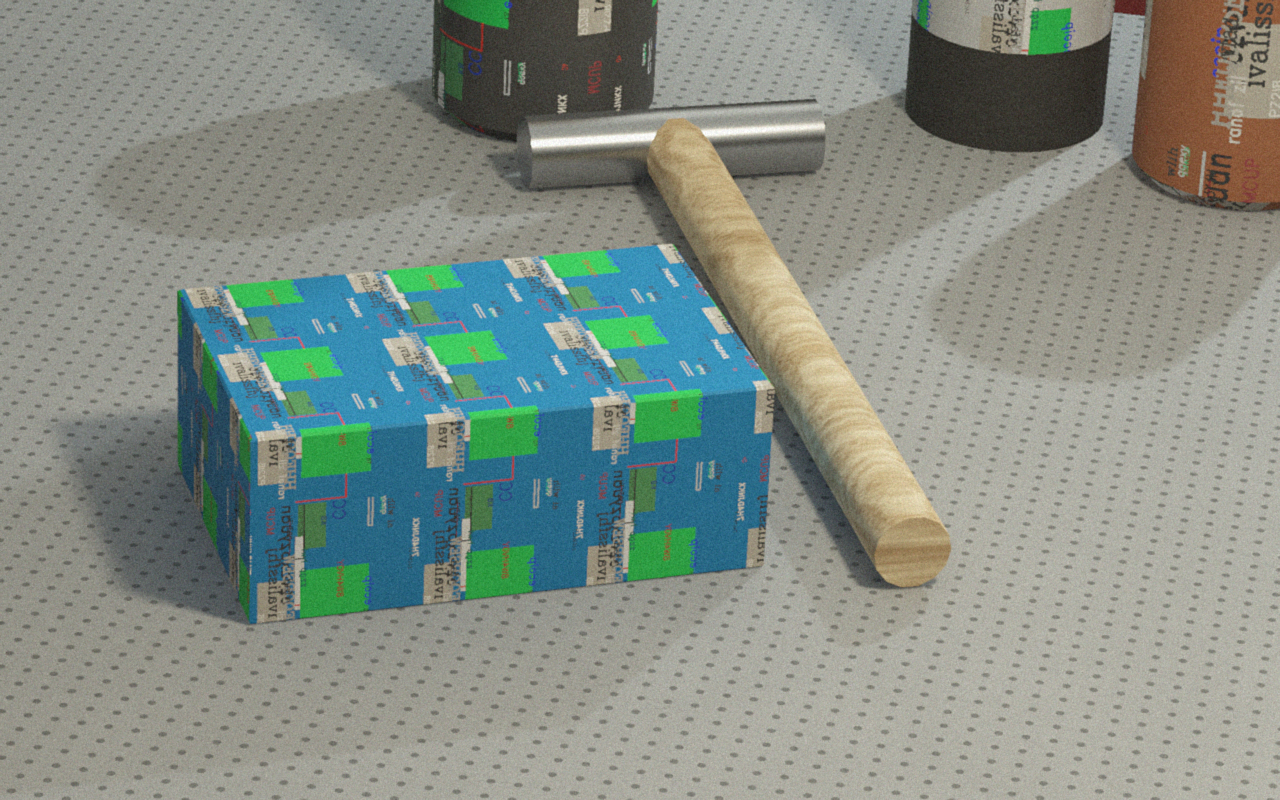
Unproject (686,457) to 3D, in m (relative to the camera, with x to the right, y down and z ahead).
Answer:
(0.014, 0.018, 1.453)

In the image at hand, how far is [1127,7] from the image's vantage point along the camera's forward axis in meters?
3.78

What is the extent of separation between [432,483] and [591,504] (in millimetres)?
52

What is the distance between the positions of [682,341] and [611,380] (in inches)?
1.42

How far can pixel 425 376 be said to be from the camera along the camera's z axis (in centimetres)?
144.7

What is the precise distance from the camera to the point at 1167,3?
1.71 metres

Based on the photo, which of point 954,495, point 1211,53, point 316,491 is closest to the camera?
point 316,491

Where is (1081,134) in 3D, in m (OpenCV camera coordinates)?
(0.166, -0.100, 1.780)

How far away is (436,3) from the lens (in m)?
1.76

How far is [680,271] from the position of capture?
4.987 ft

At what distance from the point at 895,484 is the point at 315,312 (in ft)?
0.62

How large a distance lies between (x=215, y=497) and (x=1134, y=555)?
0.954 ft

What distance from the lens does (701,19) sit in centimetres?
187.4

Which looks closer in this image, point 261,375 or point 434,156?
point 261,375

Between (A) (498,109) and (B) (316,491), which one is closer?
(B) (316,491)

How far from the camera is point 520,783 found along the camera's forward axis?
4.464ft

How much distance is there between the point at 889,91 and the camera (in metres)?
1.82
